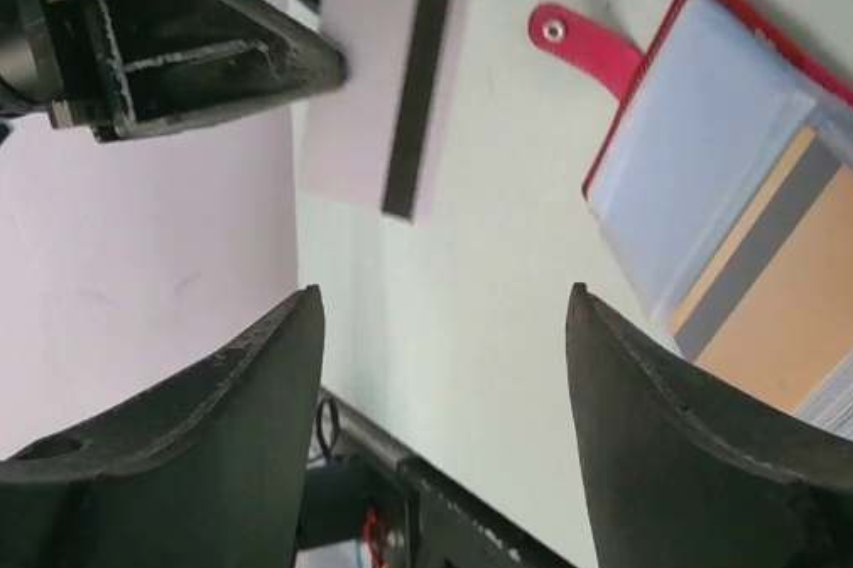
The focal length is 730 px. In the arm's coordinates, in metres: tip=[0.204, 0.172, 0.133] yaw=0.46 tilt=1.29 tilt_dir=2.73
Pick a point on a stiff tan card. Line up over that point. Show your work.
Stiff tan card: pixel (820, 262)
Going straight down, the gripper lands at: (812, 281)
Offset right in the image ≈ 0.001 m
Offset up in the image ≈ 0.005 m
Image right, in the arm's axes = (cos(yaw), sin(yaw)) = (cos(0.46), sin(0.46)) = (0.896, 0.444)
Image up, in the arm's axes = (-sin(yaw), cos(yaw)) = (-0.444, 0.896)
Move = offset right * image right + offset up * image up = 0.001 * (0.896, 0.444) + 0.005 * (-0.444, 0.896) = (-0.001, 0.005) m
Goal = tip + move = (0.204, 0.172) + (-0.001, 0.005) = (0.203, 0.177) m
Length of the move = sqrt((-0.001)^2 + 0.005^2) = 0.005 m
Lined up already (within 0.02 m)? 0.005 < 0.02, so yes
